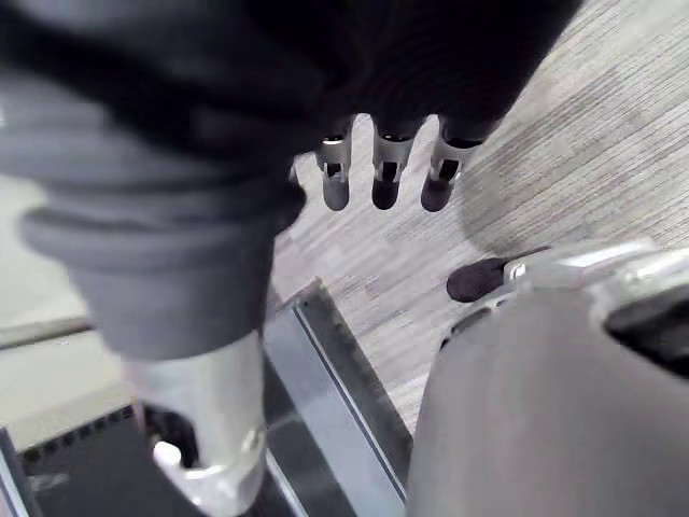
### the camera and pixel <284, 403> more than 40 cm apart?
yes

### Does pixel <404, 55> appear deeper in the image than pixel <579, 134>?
no

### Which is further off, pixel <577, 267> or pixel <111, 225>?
pixel <577, 267>

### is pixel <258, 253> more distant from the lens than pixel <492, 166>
no

